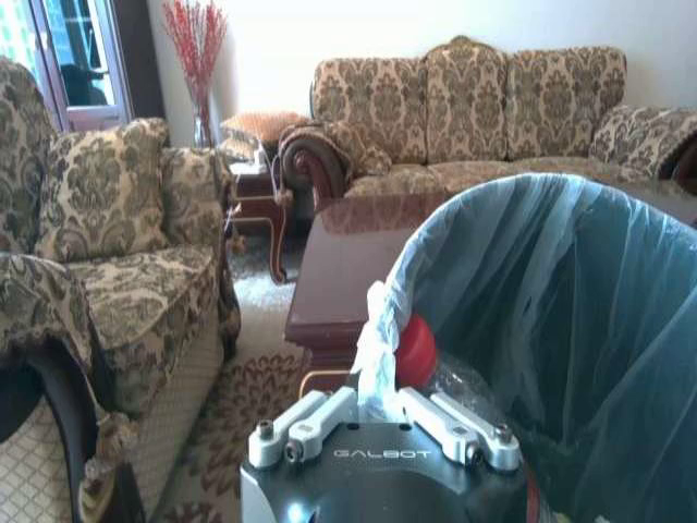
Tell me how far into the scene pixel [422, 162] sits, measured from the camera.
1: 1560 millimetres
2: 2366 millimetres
2

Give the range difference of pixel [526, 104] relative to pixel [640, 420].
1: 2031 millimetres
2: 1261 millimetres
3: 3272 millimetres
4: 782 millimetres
1

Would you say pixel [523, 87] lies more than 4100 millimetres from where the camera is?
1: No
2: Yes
1

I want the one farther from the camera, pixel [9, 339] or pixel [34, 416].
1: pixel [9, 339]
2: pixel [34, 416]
2

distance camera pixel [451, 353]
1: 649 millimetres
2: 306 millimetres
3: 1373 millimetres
2

